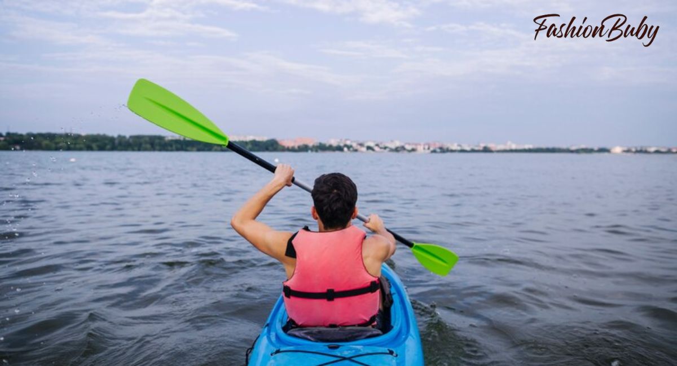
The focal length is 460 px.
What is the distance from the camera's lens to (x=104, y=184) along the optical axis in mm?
19516

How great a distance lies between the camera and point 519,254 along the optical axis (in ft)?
25.0

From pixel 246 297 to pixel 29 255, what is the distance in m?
3.84

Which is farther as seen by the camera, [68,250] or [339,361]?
[68,250]

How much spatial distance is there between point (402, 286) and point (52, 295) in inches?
155

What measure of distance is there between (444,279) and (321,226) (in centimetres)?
391

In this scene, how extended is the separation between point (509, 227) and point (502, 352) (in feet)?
22.2

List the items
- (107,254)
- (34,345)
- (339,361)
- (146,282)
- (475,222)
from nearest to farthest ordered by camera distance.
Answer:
1. (339,361)
2. (34,345)
3. (146,282)
4. (107,254)
5. (475,222)

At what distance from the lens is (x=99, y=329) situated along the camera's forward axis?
4301 mm

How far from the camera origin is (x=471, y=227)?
404 inches

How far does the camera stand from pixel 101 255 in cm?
701

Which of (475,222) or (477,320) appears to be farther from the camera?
(475,222)

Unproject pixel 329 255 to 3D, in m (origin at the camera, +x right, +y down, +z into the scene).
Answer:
(-0.05, 0.40, 2.50)

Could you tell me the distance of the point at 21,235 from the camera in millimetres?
8375

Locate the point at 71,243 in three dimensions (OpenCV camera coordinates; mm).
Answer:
(-4527, 1028, 7781)

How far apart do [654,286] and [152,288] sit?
20.4 feet

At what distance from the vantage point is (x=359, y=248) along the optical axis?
101 inches

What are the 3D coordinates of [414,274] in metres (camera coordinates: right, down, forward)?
(1.06, 1.28, 6.43)

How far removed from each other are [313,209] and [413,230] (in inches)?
290

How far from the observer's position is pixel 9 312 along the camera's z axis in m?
4.65

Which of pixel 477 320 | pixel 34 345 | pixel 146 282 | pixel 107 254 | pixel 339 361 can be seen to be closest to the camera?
pixel 339 361

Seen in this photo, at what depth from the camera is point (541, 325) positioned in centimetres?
459

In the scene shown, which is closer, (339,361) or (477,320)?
(339,361)
